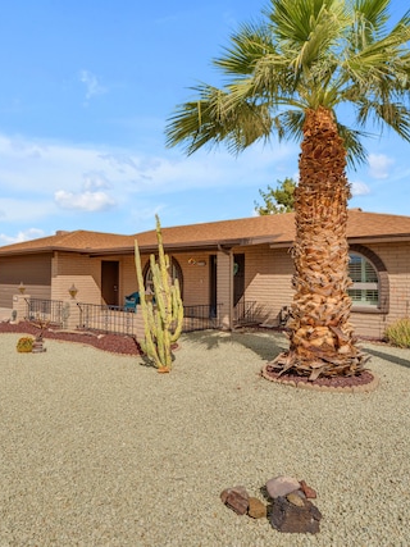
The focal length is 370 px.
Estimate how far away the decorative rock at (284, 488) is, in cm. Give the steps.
Opposite edges: (265, 490), (298, 481)
True size ≈ 30.9 cm
Apparent size = √((298 − 265)² + (490 − 481)²) = 34 px
Depth = focal length × true size ÷ apparent size = 370 × 30.9 ÷ 34 = 336.3 cm
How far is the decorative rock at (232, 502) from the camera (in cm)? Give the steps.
Opposite edges: (219, 496), (249, 496)
True size ≈ 25.9 cm
Apparent size = 249 − 219 = 30 px
Depth = focal length × true size ÷ apparent size = 370 × 25.9 ÷ 30 = 319.4 cm
